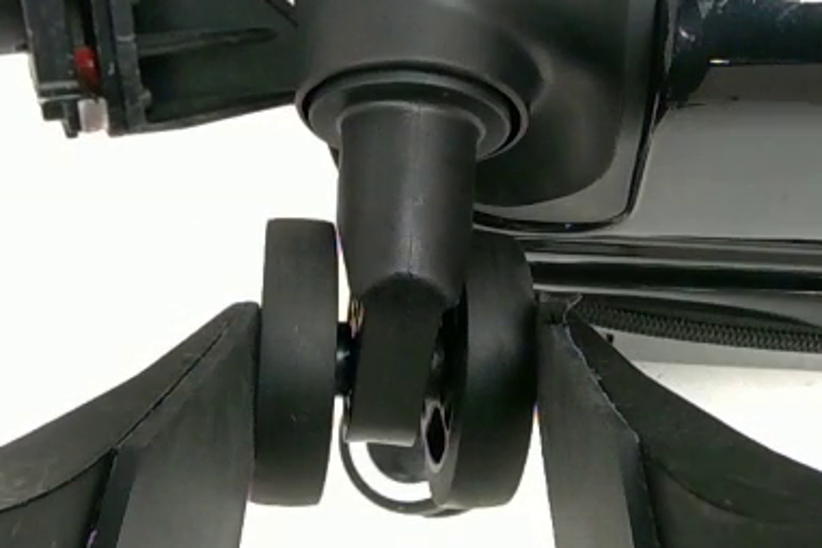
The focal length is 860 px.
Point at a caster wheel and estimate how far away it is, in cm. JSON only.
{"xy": [296, 357], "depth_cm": 13.8}
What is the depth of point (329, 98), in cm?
14.5
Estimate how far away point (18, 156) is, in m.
0.428
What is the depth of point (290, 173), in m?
0.399
